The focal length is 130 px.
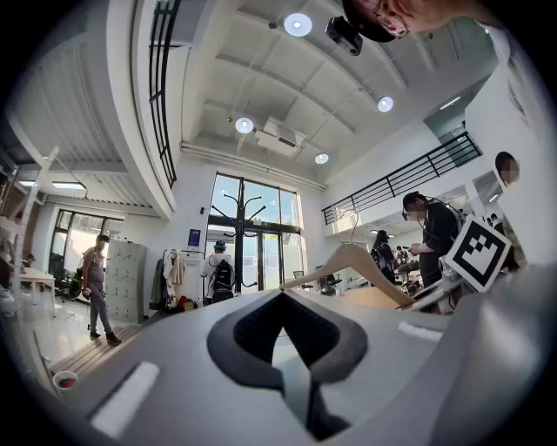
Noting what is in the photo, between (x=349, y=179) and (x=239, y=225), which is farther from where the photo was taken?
(x=349, y=179)

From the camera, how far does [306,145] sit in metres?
4.85

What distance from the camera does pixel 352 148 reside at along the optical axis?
4681 mm

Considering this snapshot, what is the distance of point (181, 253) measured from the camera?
2865 mm

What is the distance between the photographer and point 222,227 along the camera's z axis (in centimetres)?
388.0

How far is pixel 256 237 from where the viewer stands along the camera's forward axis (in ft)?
14.44

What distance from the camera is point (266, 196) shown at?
5.10m

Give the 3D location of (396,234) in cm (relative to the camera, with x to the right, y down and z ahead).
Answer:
(555.2, 61.0, 505.8)

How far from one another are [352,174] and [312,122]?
2.55 metres

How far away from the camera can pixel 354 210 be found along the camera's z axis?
4531 mm

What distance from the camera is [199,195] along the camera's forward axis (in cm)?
360.7

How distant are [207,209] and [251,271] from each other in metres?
2.34

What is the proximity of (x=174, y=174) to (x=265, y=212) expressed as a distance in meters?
3.23

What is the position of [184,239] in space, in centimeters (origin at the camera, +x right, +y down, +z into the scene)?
(-252.0, 45.5, 303.2)

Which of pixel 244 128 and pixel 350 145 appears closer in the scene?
pixel 244 128

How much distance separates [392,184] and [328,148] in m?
3.10

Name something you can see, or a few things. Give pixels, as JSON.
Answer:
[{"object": "hanger", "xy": [357, 259]}]

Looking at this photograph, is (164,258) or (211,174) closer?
(164,258)
